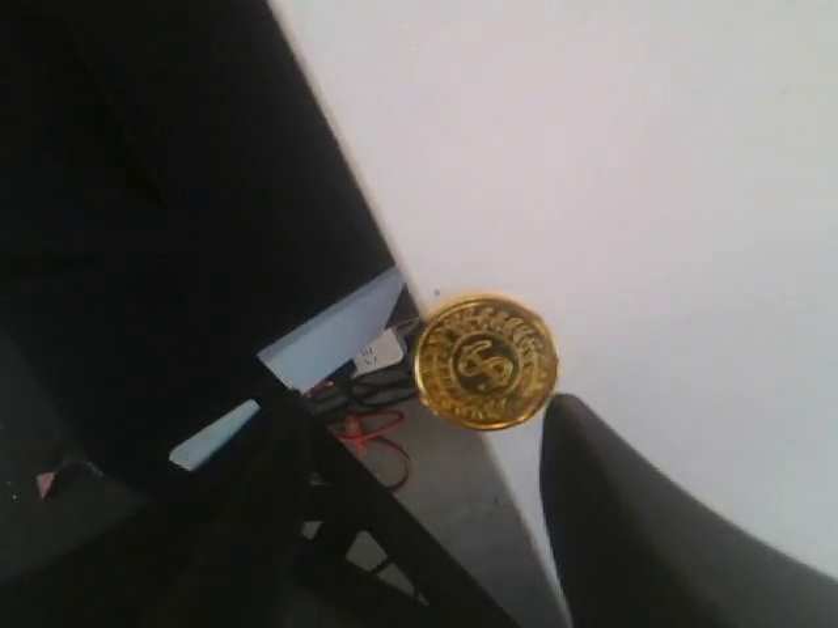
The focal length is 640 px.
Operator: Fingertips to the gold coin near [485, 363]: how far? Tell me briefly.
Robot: The distance from the fingertips to the gold coin near [485, 363] is 3.6 centimetres.
